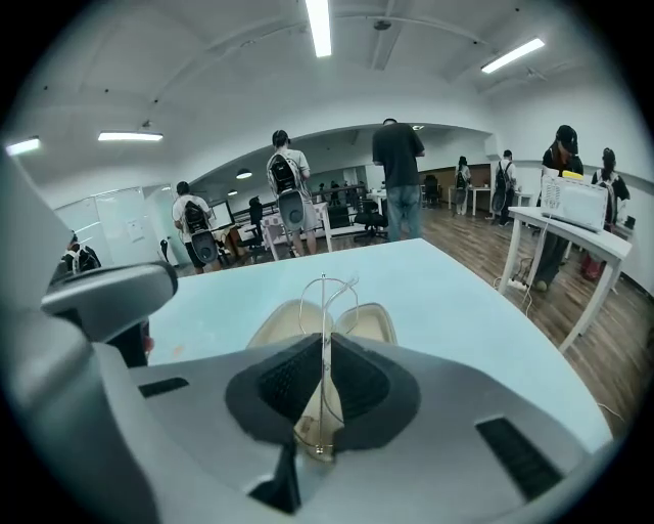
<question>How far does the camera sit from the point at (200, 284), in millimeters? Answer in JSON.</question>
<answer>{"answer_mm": 443}</answer>
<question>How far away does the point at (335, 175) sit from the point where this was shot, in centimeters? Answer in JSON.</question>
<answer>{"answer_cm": 500.5}</answer>
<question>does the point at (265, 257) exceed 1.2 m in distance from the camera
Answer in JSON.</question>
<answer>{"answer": true}</answer>
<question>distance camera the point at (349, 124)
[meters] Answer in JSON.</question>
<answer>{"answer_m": 2.227}</answer>
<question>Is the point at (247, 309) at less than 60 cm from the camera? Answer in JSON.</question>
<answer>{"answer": true}</answer>
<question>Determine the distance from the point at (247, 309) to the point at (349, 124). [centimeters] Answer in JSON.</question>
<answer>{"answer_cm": 321.9}</answer>
